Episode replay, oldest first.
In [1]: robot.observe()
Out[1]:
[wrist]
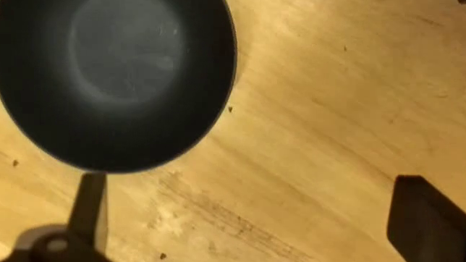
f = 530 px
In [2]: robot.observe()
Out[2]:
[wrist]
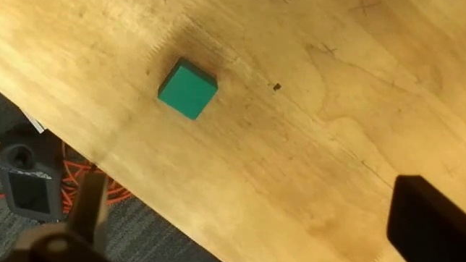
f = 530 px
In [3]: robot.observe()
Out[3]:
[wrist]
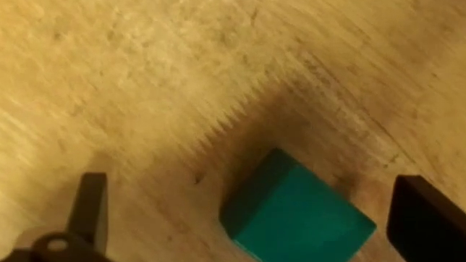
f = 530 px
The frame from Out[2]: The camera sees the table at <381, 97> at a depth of 437 mm.
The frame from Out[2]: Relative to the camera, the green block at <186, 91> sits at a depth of 394 mm.
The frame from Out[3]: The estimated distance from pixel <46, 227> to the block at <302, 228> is 85 mm.
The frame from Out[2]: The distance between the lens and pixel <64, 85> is 409 mm.
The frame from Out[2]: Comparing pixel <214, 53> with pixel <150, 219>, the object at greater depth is pixel <150, 219>.
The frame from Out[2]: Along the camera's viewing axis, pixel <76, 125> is 423 mm out.
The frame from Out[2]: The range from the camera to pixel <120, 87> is 414 mm.
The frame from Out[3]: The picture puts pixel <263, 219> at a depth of 164 mm.
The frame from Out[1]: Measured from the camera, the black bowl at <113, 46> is 406 mm away.
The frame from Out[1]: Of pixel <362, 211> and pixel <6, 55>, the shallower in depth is pixel <6, 55>.
